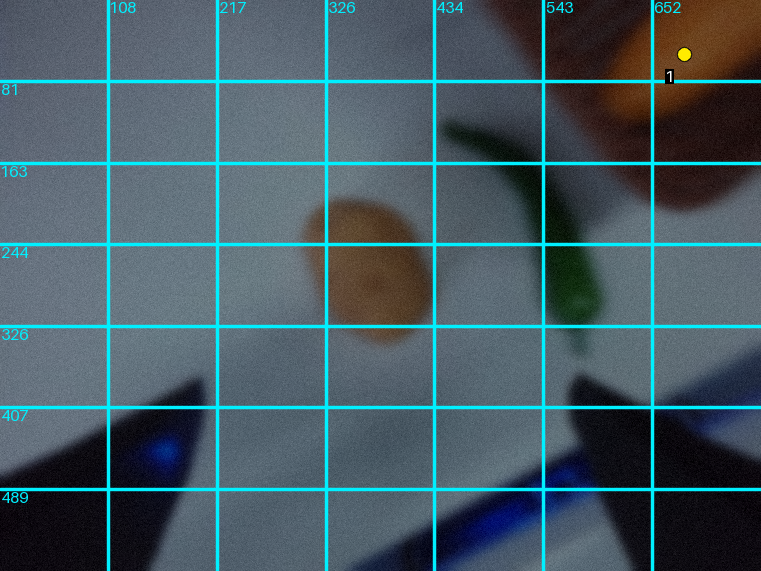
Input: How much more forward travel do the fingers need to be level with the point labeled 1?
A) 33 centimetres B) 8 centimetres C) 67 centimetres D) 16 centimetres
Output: D) 16 centimetres
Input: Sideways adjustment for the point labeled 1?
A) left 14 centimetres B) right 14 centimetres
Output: B) right 14 centimetres
